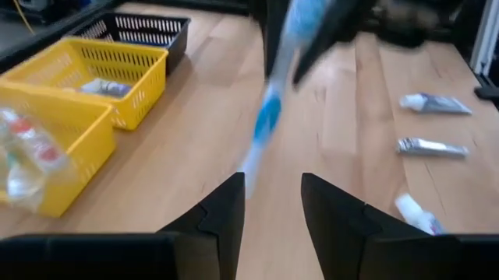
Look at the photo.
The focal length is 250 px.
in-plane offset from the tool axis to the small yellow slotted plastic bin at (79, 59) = 25.9 cm to the left; 4.5 cm up
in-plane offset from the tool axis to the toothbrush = 2.2 cm to the right; 7.1 cm up
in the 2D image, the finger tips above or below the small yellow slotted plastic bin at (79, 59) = below
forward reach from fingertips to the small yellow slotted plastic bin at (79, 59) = 28.1 cm
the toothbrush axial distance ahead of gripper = 6.6 cm
